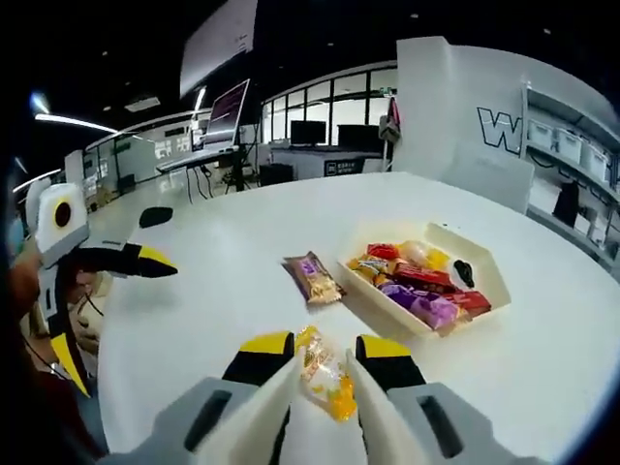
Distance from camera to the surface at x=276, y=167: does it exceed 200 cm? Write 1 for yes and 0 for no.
1
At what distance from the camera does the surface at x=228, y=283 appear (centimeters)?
21.4 cm
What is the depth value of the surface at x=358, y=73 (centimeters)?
269.0 cm
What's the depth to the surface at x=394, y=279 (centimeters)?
20.4 cm
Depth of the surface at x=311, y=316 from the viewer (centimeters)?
18.1 cm
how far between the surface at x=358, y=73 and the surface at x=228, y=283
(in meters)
4.031 m
